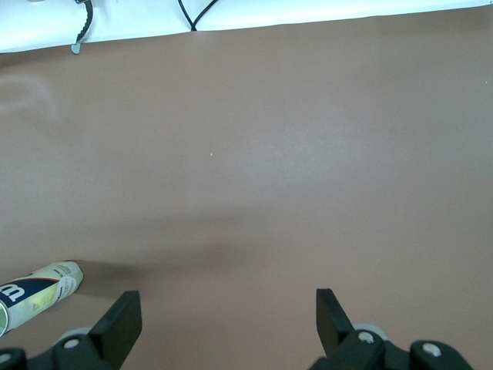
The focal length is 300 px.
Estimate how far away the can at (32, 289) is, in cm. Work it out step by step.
Actual size ≈ 6.8 cm
Opposite edges: (25, 277), (45, 310)
Size in the image = √((45 − 25)² + (310 − 277)²) = 39 px
Distance = focal length × actual size ÷ size in the image = 300 × 6.8 ÷ 39 = 52.3 cm
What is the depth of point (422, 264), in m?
0.631
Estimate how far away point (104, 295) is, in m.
0.648
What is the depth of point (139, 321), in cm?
15.0
